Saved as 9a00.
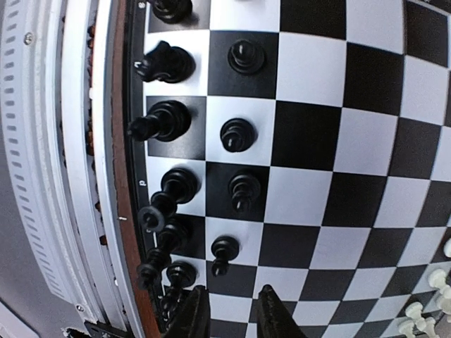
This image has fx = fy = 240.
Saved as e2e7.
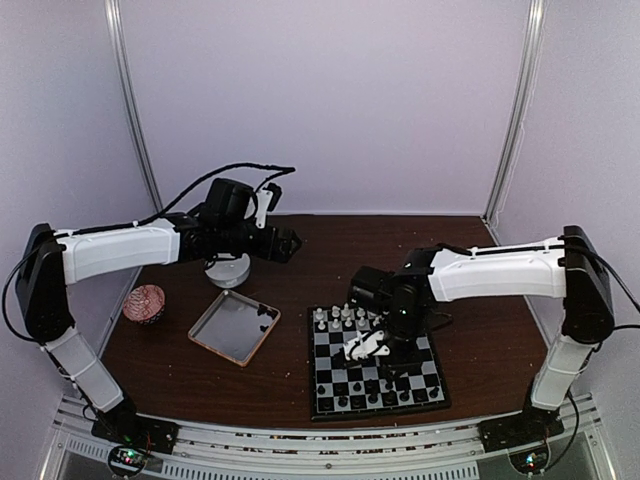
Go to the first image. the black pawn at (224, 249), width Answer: Around 0.5 inches
